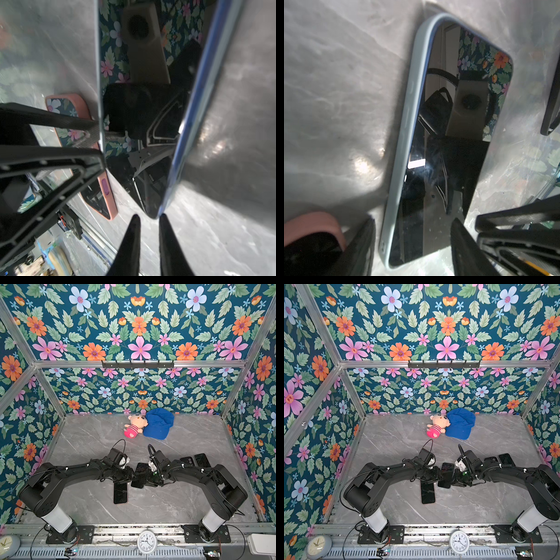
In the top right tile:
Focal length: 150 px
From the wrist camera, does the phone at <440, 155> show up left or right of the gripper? I'm going with right.
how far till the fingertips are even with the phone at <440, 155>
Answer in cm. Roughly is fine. 2 cm ahead.
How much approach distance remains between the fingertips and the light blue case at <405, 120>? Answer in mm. Something like 19 mm.
